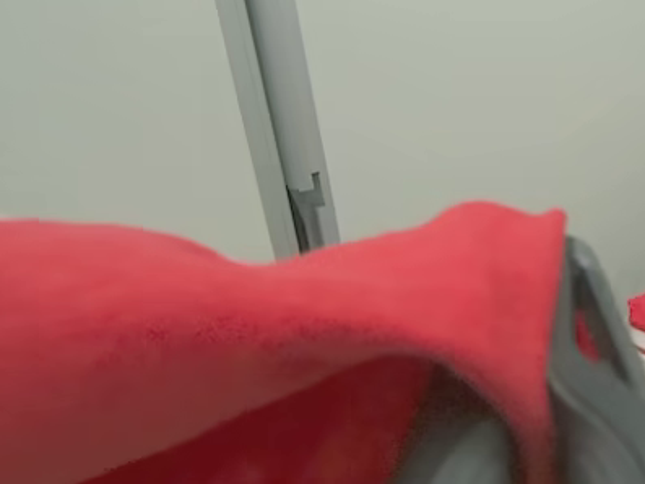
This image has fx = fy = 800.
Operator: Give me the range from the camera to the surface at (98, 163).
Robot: 687mm.
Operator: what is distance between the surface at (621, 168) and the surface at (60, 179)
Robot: 737mm.
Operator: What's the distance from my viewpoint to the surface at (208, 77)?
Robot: 726mm.
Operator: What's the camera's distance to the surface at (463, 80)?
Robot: 884mm.
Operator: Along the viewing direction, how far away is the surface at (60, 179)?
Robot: 673mm.
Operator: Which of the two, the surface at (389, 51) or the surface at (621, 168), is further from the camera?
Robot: The surface at (621, 168).
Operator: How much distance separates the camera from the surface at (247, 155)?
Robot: 759mm.
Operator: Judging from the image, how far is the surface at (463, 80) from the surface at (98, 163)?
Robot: 396mm.
